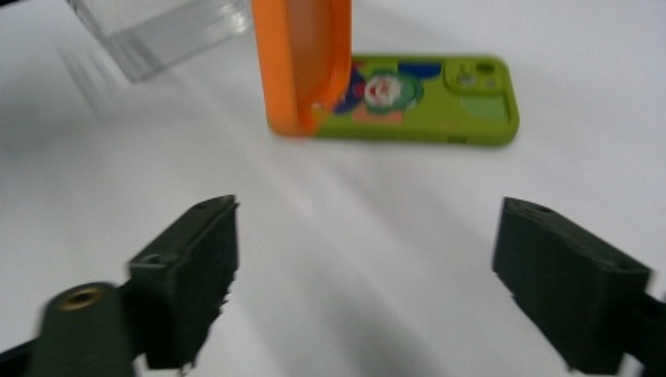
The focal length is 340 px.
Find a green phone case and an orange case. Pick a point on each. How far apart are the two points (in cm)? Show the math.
Green phone case: pixel (429, 98), depth: about 21.2 cm
Orange case: pixel (302, 27), depth: about 18.6 cm
Gap across the image: about 8.3 cm
Depth gap = 21.2 - 18.6 = 2.6 cm
Straight-line distance = sqrt(gap across the image^2 + depth gap^2) = sqrt(8.3^2 + 2.6^2) = 8.7 cm
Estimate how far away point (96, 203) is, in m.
0.206
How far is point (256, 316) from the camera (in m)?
0.155
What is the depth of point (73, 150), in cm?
23.7
